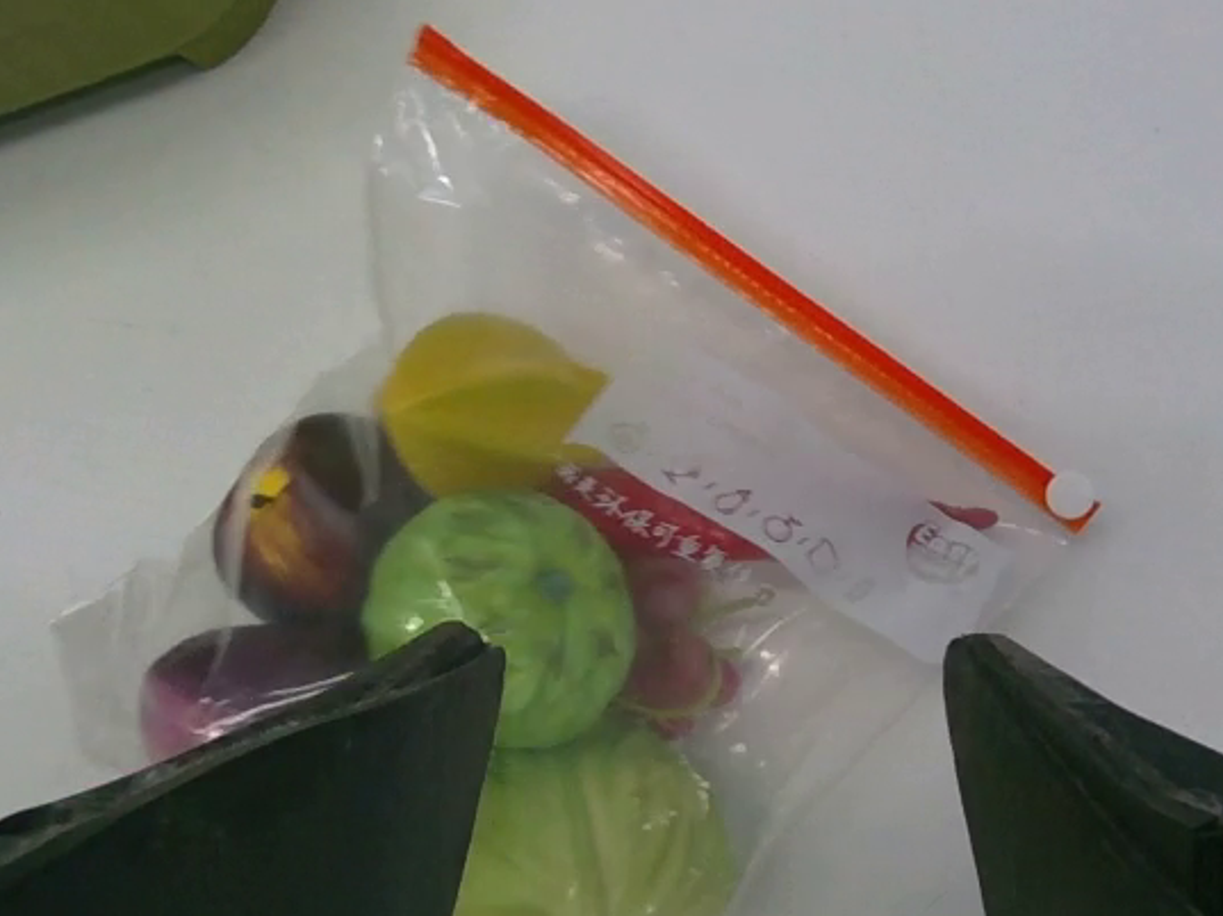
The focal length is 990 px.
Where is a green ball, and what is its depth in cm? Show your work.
Position in the image: (506, 584)
Endpoints: (400, 531), (623, 690)
Apparent size = sqrt((623 - 400)^2 + (690 - 531)^2) = 274 px
Actual size: about 7.5 cm
Depth = focal length * actual size / apparent size = 990 * 7.5 / 274 = 27.1 cm
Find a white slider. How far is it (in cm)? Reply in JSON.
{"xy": [1071, 500], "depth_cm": 36.4}
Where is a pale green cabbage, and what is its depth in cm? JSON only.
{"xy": [586, 892], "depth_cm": 26.2}
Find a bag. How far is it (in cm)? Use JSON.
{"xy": [780, 506], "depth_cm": 36.7}
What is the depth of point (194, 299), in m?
0.391
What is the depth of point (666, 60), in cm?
40.1
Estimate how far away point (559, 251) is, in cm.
38.8
